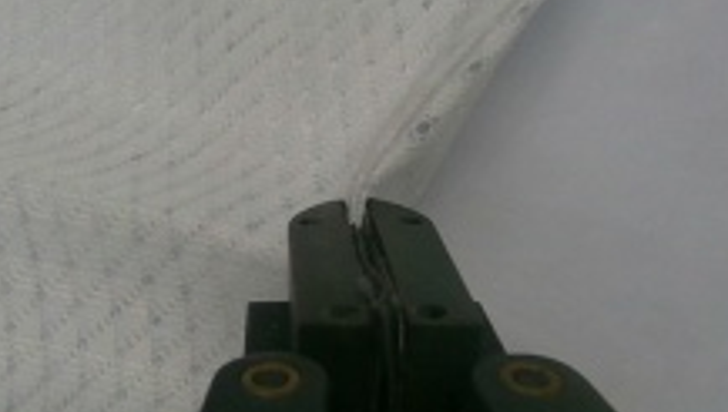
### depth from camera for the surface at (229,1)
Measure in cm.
It's about 15.2 cm away.

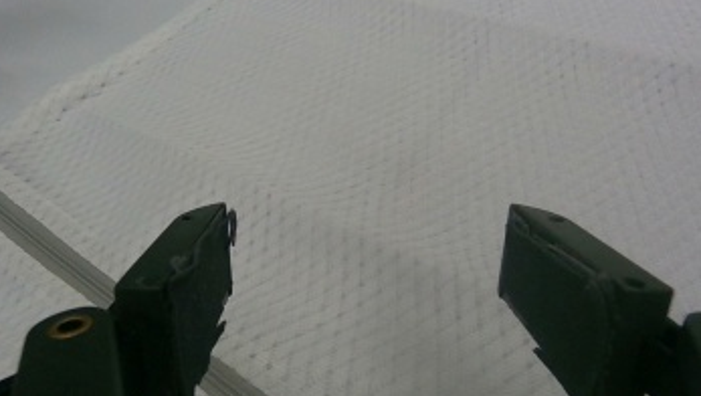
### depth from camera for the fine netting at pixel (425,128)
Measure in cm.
It's about 21.4 cm away.

